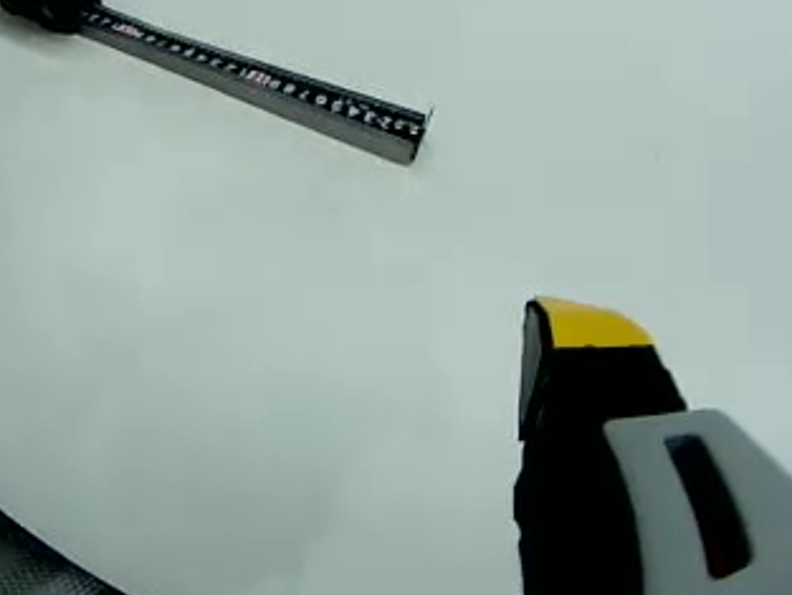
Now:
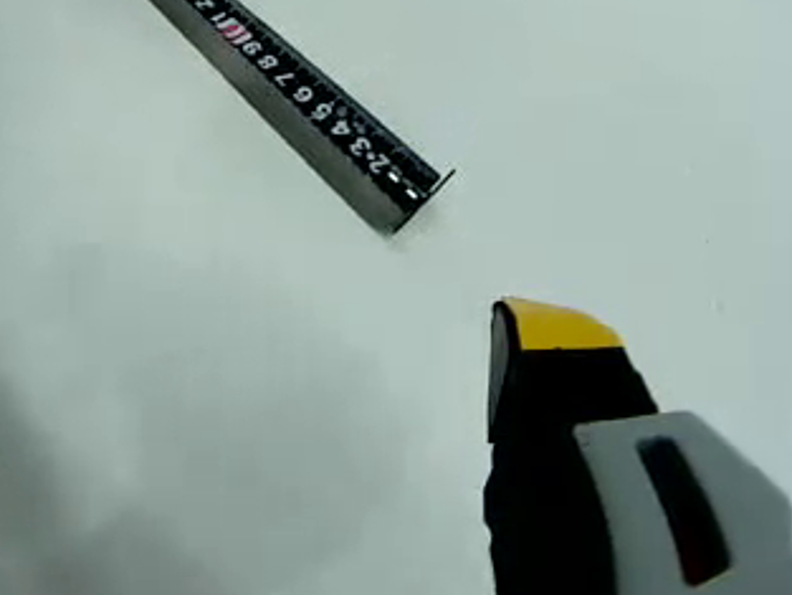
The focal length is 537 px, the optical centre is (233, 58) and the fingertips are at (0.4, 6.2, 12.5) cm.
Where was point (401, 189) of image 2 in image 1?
[406, 131]
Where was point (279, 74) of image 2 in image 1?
[300, 93]
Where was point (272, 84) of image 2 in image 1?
[298, 101]
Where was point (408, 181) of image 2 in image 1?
[410, 124]
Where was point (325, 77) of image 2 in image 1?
[328, 85]
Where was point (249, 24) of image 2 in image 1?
[265, 70]
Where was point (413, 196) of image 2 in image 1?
[414, 132]
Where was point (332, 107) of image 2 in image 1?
[342, 101]
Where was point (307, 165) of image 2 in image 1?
[338, 142]
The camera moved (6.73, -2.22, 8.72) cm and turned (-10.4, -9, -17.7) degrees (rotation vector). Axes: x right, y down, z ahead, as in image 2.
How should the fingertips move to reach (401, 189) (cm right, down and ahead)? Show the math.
Same point in image 1: (406, 131)
Lens distortion: small
Without the rotation = (406, 131) rotated by (10.4, 9, 17.7) degrees = (482, 101)
Disparity in y = 101 − 189 = -88 px
Pixels from centre = 101 − 58 = 43 px
Depth = (focal length × move down − pixels from centre × move ahead) / disparity = (537 × (-2.22) − 43 × 8.72) / (-88) = (-1192.14 − 374.96) / (-88) = -1567.1 / (-88) = 17.8 cm
Right of the camera ≈ 5.8 cm
Down from the camera ≈ 4.6 cm
Offset = (right, down, depth) − fingertips = (5.8, 4.6, 17.8) − (0.4, 6.2, 12.5) = (5.4, -1.6, 5.3) cm
Between the fingers? no
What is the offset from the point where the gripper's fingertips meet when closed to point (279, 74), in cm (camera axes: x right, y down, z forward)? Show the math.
Same point in image 1: (300, 93)
Lens distortion: small
Without the rotation = (300, 93) rotated by (10.4, 9, 17.7) degrees = (388, 29)
Disparity in x = 388 − 279 = 109 px
Pixels from centre = 388 − 233 = 155 px
Depth = (focal length × move right − pixels from centre × move ahead) / disparity = (537 × 6.73 − 155 × 8.72) / 109 = (3614.01 − 1351.6) / 109 = 2262.41 / 109 = 20.8 cm
Right of the camera = (x − centre x) × depth / focal length = (279 − 233) × 20.8 / 537 = 1.8 cm
Down from the camera = (y − centre y) × depth / focal length = (74 − 58) × 20.8 / 537 = 0.6 cm
Offset = (right, down, depth) − fingertips = (1.8, 0.6, 20.8) − (0.4, 6.2, 12.5) = (1.4, -5.6, 8.3) cm
Between the fingers? no
